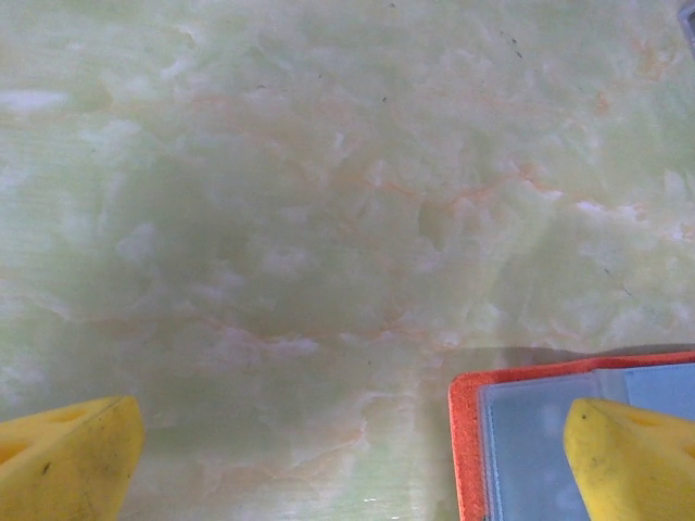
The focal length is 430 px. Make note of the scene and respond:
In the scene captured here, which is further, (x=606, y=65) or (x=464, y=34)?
(x=606, y=65)

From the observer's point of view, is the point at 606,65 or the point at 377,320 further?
the point at 606,65

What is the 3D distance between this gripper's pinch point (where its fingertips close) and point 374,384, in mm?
65

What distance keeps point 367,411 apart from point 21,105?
0.522ft

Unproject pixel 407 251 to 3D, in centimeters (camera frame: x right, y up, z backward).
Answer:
(2.4, 0.4, -17.1)

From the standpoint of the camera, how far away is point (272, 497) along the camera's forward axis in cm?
14.1

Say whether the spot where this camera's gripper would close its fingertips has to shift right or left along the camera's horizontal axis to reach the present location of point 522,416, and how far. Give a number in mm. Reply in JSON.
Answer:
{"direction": "right", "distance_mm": 65}

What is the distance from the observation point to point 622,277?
0.652ft

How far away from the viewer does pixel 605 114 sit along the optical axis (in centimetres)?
21.4

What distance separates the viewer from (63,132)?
5.66 inches

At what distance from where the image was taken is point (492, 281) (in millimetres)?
179

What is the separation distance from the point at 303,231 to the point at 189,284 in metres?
0.04

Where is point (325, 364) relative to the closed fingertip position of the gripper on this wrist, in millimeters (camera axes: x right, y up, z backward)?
(-9, -8, -59)

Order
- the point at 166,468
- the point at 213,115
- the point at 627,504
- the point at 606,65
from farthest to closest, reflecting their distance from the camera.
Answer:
the point at 606,65 → the point at 213,115 → the point at 166,468 → the point at 627,504

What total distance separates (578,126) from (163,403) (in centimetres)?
21.8

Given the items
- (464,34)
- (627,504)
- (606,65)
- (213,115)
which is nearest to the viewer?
(627,504)

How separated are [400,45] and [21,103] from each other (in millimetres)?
147

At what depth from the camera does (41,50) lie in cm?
14.7

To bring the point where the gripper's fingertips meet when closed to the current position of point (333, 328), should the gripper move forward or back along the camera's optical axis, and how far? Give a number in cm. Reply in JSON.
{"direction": "forward", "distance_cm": 6.2}

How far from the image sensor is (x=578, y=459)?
0.295 feet

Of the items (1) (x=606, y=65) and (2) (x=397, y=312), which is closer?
(2) (x=397, y=312)

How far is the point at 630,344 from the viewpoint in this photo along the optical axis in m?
0.19

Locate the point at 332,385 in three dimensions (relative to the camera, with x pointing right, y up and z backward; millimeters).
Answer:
(-5, -45, -153)

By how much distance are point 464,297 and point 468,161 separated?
6.0 centimetres

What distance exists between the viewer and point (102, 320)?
137 millimetres

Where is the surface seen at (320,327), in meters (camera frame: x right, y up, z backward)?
(-0.010, -0.024, -0.156)

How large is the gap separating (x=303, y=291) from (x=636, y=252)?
6.43 inches
